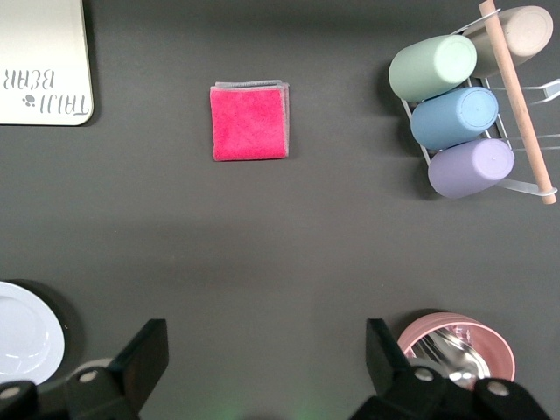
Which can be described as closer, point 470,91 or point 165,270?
point 470,91

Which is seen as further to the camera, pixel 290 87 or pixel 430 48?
pixel 290 87

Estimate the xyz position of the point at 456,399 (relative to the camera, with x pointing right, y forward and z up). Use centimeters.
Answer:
(5.1, 9.9, -5.5)

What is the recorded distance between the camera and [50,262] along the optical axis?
61.6 cm

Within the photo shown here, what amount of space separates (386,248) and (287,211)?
0.616 ft

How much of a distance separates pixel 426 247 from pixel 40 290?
2.347ft

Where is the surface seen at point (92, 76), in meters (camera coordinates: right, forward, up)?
(-0.306, 0.540, 0.217)

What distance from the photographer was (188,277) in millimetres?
617

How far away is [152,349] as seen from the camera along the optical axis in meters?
0.136

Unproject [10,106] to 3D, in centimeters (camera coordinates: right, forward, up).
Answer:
(-44.6, 54.9, 17.2)

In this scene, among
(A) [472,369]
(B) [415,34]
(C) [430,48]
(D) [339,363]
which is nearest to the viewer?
(C) [430,48]

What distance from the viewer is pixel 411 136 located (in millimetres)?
557

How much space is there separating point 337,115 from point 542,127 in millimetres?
336

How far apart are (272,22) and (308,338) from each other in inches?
21.66

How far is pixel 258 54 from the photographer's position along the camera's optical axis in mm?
530

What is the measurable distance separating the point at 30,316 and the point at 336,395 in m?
0.603

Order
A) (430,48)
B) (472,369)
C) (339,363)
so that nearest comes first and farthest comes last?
(430,48), (472,369), (339,363)

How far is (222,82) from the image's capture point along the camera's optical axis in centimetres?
53.9

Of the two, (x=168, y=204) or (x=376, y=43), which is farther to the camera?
(x=168, y=204)

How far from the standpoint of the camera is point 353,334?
0.638 m

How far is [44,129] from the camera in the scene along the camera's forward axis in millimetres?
560

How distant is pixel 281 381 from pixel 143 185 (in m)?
0.453

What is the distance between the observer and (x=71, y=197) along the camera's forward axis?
58.6 cm
